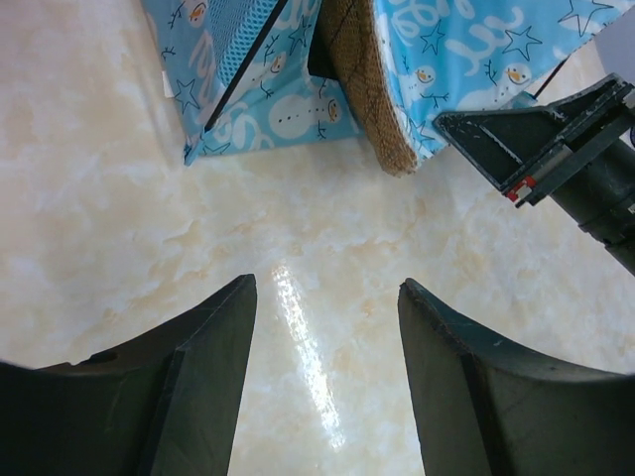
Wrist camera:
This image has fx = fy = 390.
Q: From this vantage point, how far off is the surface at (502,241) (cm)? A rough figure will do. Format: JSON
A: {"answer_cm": 41}
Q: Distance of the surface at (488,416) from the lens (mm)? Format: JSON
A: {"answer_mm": 66}
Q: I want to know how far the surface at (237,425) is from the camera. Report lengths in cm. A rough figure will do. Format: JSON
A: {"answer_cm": 27}
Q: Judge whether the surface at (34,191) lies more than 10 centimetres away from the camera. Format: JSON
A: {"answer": true}
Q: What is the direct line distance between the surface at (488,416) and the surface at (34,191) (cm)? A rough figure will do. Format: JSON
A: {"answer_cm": 27}
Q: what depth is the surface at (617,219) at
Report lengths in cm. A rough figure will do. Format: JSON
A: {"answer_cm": 25}
